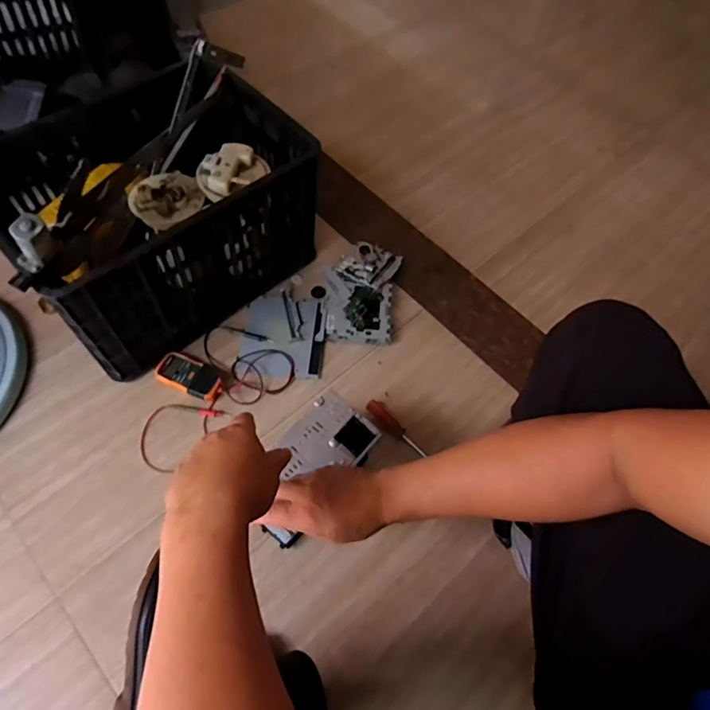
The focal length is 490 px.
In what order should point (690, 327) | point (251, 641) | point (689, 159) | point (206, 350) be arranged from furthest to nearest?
point (689, 159) → point (690, 327) → point (206, 350) → point (251, 641)

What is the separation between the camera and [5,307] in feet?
3.093

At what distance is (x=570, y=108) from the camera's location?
1545 millimetres

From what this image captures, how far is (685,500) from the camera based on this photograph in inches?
13.37

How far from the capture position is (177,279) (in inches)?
32.29

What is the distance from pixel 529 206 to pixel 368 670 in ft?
3.804

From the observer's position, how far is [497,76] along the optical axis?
59.57 inches

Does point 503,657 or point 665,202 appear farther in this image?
point 665,202

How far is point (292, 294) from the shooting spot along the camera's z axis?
1023mm

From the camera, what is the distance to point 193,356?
3.031 ft

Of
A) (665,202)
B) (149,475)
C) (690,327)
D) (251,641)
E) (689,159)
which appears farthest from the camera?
(689,159)

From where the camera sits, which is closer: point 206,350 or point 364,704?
point 364,704

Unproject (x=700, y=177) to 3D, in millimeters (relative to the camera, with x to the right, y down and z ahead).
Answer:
(976, -500, 1380)

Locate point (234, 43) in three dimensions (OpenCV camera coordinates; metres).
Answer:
(-0.337, -0.870, 1.366)

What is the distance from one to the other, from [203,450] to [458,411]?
2.039ft

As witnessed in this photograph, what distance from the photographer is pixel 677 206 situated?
126.6 centimetres

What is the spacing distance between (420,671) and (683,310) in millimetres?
971

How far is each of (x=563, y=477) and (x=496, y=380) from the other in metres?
0.560

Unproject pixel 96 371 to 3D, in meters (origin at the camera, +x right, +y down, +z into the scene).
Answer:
(-0.483, 0.031, 0.915)

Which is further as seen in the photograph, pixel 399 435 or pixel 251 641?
pixel 399 435

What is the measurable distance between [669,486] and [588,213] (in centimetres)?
107.2

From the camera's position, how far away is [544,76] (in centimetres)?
167.6

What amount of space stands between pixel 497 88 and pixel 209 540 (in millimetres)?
1593
